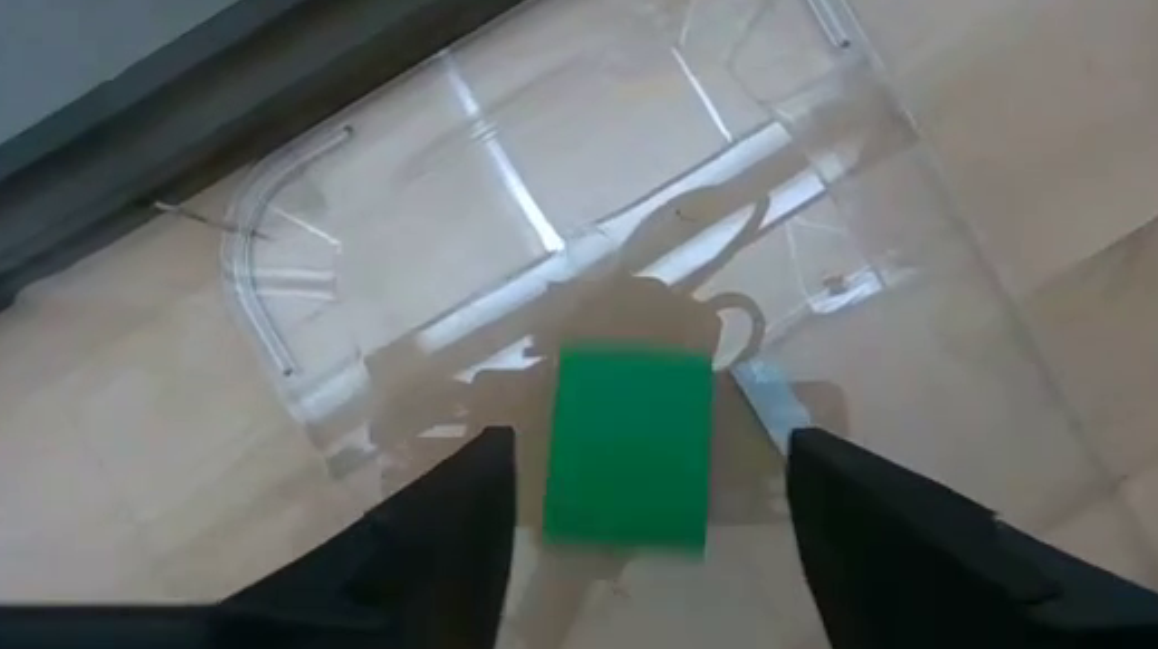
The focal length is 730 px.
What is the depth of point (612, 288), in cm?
15.5
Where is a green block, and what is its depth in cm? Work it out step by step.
Pixel: (630, 458)
Edges: (623, 548), (638, 348)
Span in pixels = sqrt((638 - 623)**2 + (548 - 348)**2) = 201 px
Actual span ~ 3.7 cm
Depth = focal length * actual span / span in pixels = 730 * 3.7 / 201 = 13.4 cm
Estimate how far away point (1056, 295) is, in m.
0.154
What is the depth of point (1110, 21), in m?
0.153
